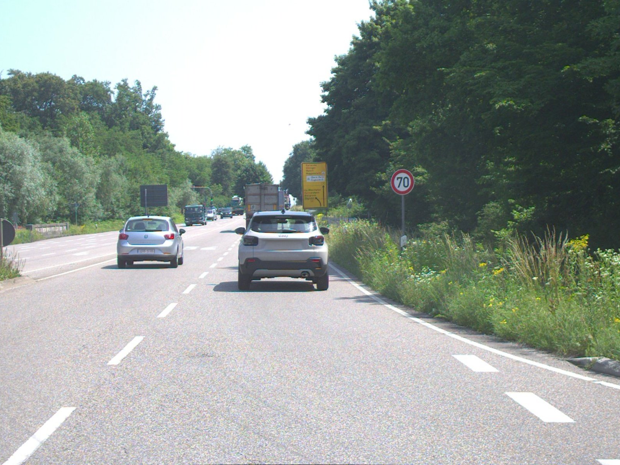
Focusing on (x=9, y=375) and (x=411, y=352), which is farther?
(x=411, y=352)

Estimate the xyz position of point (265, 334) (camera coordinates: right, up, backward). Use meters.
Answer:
(-0.57, -1.29, -16.93)

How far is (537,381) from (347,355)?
109 inches

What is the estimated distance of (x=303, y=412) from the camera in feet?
33.8

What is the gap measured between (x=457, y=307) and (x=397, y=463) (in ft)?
33.9

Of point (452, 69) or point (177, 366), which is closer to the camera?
point (177, 366)

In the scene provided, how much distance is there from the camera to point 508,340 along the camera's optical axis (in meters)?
16.0

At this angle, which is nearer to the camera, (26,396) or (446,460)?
(446,460)

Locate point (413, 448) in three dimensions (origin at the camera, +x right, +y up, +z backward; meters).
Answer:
(0.69, -1.43, -8.88)

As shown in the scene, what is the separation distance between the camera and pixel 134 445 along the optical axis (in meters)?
8.84

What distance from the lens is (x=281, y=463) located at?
8323 mm

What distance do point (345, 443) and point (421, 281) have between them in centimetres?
1235

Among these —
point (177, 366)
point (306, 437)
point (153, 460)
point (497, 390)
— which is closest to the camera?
point (153, 460)

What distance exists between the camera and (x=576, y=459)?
27.6 ft

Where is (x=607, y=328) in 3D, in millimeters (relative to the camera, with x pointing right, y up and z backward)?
(3095, -992, -13885)

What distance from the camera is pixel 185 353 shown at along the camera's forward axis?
14.6 m

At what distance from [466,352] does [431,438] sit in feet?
18.9

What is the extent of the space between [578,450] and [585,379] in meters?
3.87

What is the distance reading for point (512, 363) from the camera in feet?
45.7

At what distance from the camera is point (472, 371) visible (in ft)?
43.3

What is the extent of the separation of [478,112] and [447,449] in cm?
2773

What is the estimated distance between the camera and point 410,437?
30.4 feet

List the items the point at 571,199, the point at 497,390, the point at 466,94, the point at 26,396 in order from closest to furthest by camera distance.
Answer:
1. the point at 26,396
2. the point at 497,390
3. the point at 466,94
4. the point at 571,199
